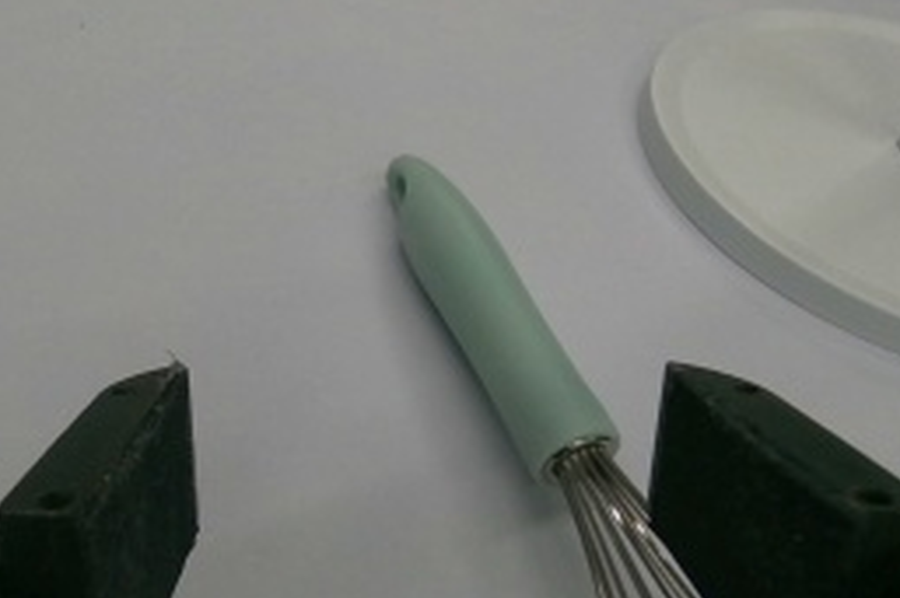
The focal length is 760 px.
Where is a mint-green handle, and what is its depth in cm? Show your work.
Location: (551, 410)
Edge pixels: (453, 332), (526, 290)
Span in pixels = sqrt((526 - 453)**2 + (332 - 290)**2) = 84 px
Real span ~ 2.1 cm
Distance = focal length * real span / span in pixels = 760 * 2.1 / 84 = 19.0 cm
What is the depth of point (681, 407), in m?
0.094
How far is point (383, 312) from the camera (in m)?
0.221
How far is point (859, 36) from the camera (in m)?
0.340
